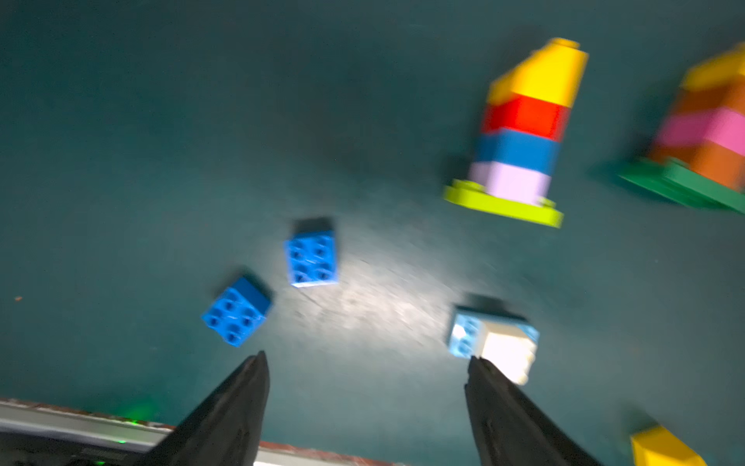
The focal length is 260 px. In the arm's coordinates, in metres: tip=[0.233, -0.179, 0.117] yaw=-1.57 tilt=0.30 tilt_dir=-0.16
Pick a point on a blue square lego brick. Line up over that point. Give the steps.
Blue square lego brick: at (311, 248)
Where the gripper would land: (361, 271)
Error right in the picture ≈ -0.035 m
Error up in the picture ≈ 0.022 m
Picture right, in the arm's axes = (cos(yaw), sin(yaw)) = (cos(-1.57), sin(-1.57)) = (0.001, -1.000)
Picture up, in the arm's axes = (-sin(yaw), cos(yaw)) = (1.000, 0.001)
Move = error right × picture right + error up × picture up = -0.035 × (0.001, -1.000) + 0.022 × (1.000, 0.001) = (0.022, 0.035) m
Target = tip + move = (0.233, -0.179) + (0.022, 0.035) = (0.255, -0.144) m
Length of the move = √(0.022² + 0.035²) = 0.041 m
Lined up to begin with (within 0.02 m)? 0.041 ≥ 0.02, so no
